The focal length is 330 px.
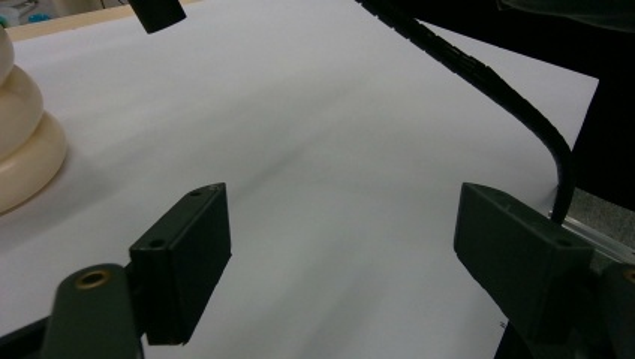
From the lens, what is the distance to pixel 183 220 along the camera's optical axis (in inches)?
3.01

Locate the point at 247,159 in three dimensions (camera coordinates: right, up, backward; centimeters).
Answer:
(-5.5, 1.6, -25.8)

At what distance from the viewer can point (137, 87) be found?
0.306m

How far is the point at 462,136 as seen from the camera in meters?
0.314

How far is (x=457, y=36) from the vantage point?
0.468 metres

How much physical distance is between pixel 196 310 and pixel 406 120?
0.946 feet

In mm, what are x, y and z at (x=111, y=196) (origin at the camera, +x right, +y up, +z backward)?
(-138, -11, -216)

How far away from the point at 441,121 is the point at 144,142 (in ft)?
0.897

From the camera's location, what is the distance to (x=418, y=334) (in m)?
0.178

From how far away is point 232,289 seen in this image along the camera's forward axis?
18.2 cm

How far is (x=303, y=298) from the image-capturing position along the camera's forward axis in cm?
18.4

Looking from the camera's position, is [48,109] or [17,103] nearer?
[17,103]

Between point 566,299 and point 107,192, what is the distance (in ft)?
0.809

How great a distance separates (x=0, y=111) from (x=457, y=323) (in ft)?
0.913

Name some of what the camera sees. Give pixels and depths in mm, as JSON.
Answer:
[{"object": "cup", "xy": [18, 141], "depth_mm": 188}]

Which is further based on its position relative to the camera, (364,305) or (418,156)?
(418,156)

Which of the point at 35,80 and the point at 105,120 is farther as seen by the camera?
the point at 35,80

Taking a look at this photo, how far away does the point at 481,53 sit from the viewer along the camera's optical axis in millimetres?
439
